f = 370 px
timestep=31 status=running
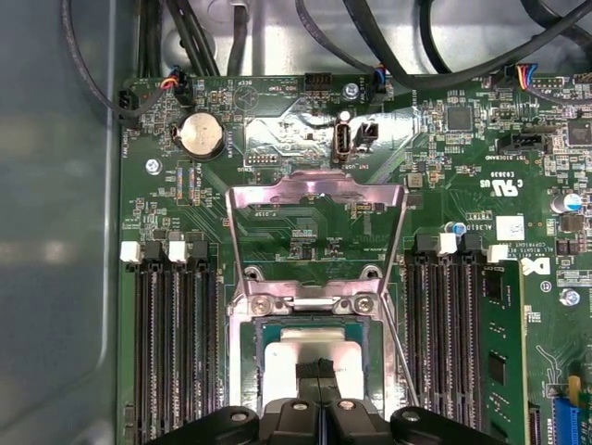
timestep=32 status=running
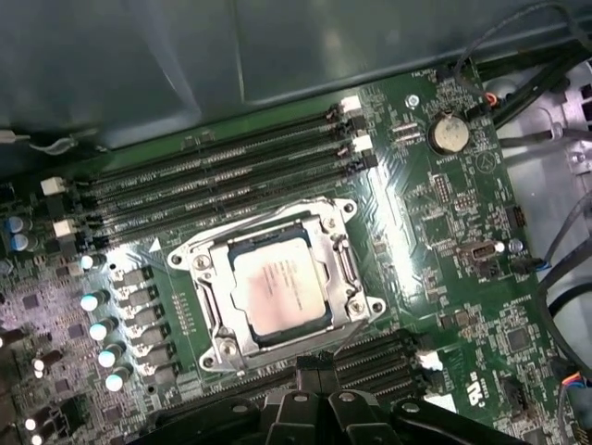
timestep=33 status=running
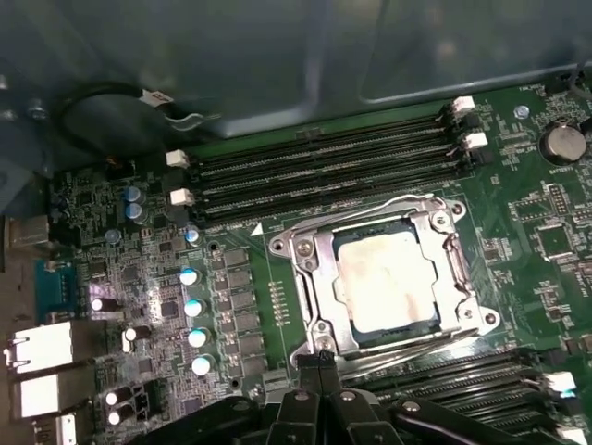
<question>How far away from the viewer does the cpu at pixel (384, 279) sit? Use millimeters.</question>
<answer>174 millimeters</answer>
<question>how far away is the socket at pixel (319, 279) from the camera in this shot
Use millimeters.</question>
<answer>176 millimeters</answer>
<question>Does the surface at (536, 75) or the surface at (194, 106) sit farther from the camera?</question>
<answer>The surface at (536, 75)</answer>
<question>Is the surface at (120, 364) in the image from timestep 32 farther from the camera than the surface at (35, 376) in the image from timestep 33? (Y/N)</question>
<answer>Y</answer>
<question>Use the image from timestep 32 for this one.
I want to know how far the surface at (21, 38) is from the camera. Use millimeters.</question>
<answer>95 millimeters</answer>
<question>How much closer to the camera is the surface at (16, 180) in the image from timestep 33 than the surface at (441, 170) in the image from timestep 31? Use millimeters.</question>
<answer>35 millimeters</answer>
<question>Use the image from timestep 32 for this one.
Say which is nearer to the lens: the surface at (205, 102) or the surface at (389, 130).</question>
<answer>The surface at (205, 102)</answer>
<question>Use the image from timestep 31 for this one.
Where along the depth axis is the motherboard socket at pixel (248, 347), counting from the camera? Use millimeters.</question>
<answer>168 millimeters</answer>
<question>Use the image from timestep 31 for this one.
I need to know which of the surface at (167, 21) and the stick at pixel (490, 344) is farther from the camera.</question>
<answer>The surface at (167, 21)</answer>
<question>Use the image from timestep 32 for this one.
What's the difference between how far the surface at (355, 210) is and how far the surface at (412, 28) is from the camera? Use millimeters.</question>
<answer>45 millimeters</answer>
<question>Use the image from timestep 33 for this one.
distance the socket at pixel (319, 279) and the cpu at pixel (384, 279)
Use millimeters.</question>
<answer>31 millimeters</answer>
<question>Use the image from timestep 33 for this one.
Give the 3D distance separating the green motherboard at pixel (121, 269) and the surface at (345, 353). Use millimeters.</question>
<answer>117 millimeters</answer>
